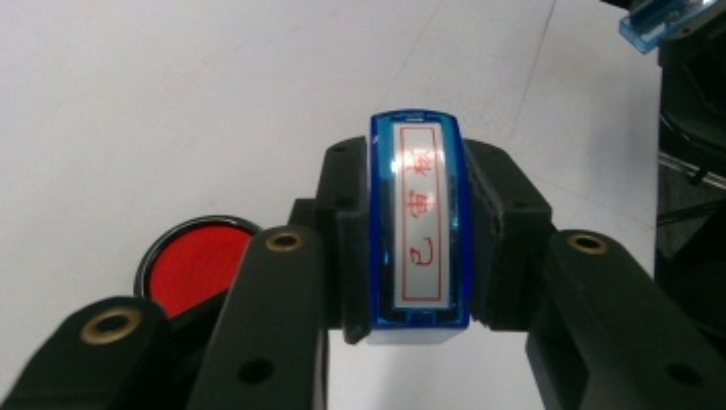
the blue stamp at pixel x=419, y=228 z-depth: 9.9 cm
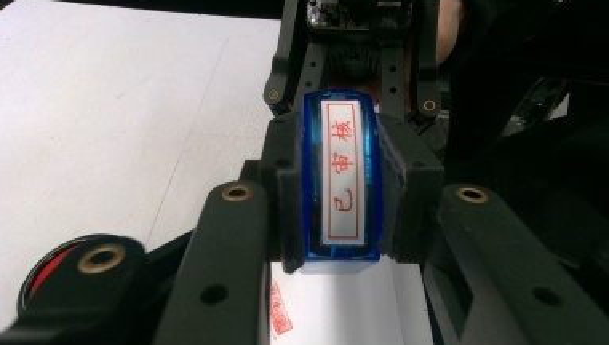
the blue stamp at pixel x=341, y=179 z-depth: 10.2 cm
